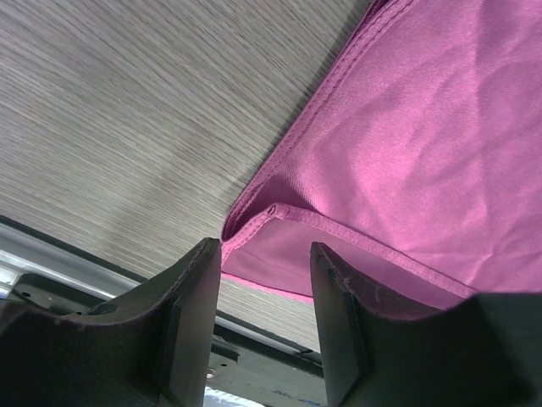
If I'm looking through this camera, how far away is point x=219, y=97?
14.7 cm or so.
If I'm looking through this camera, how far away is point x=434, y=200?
18.4 cm or so.
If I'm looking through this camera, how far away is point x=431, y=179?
17.4 cm or so.
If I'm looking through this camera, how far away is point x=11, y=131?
16.2 cm or so.
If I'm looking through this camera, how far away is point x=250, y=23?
12.7 cm or so.
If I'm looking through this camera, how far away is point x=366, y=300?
7.8 cm or so.
